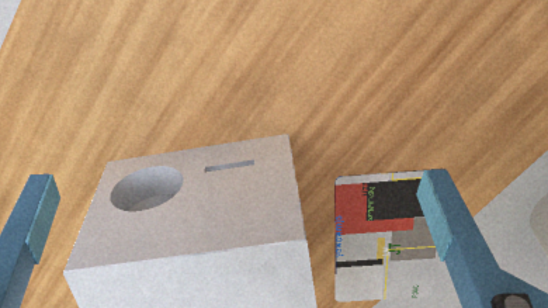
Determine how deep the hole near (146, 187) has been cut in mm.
16 mm

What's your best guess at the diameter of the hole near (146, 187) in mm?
32 mm

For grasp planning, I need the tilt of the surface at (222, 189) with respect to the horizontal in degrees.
90 degrees

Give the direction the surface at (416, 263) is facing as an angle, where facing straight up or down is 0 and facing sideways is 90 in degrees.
0 degrees

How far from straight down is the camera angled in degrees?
32 degrees

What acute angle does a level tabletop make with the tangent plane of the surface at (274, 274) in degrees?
0 degrees

